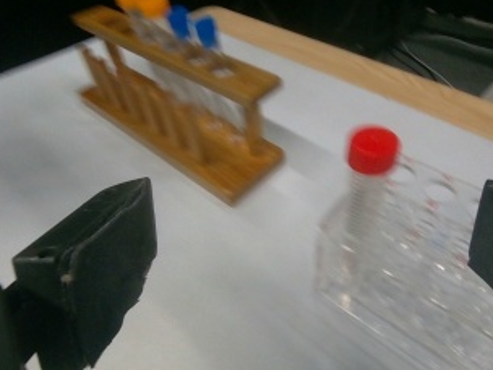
**Question:** The arm sets a ruler down so it separates the orange cap at pixel (125, 2) from the red screw cap at pixel (373, 146). Which side of the ruler is the orange cap at pixel (125, 2) on in the image, right or left?
**Answer:** Left.

**Question:** Moving the red screw cap at pixel (373, 146) only sideways to close the gap with the orange cap at pixel (125, 2), does it go left or right?
**Answer:** Left.

**Question:** Suppose the orange cap at pixel (125, 2) were placed in the red screw cap at pixel (373, 146)'s spot. Would it appear smaller in the camera image than it does now?
**Answer:** No.

**Question:** In a depth map where nearer surfaces are rendered brighter, which of the red screw cap at pixel (373, 146) or the orange cap at pixel (125, 2) would appear darker?
**Answer:** The orange cap.

